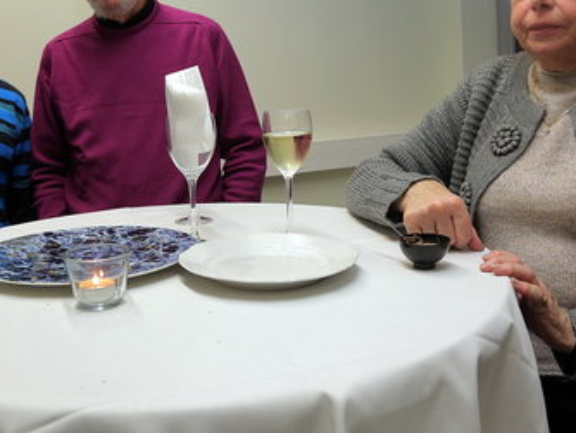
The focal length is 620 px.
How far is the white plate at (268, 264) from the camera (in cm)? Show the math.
Edges: (179, 261), (356, 261)
Real span ~ 25.9 cm
Span in the image = 356 - 179 = 177 px
Distance from the camera = focal length * real span / span in the image = 620 * 25.9 / 177 = 90.7 cm
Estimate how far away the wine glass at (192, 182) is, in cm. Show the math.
Edges: (195, 125), (195, 237)
Real span ~ 20.5 cm
Span in the image = 237 - 125 = 112 px
Distance from the camera = focal length * real span / span in the image = 620 * 20.5 / 112 = 113.5 cm
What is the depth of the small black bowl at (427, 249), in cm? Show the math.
Edges: (399, 245), (449, 245)
Real span ~ 7.1 cm
Span in the image = 449 - 399 = 50 px
Distance from the camera = focal length * real span / span in the image = 620 * 7.1 / 50 = 88.0 cm
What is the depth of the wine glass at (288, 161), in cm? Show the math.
Edges: (282, 109), (289, 232)
Real span ~ 21.2 cm
Span in the image = sqrt((289 - 282)**2 + (232 - 109)**2) = 123 px
Distance from the camera = focal length * real span / span in the image = 620 * 21.2 / 123 = 106.9 cm
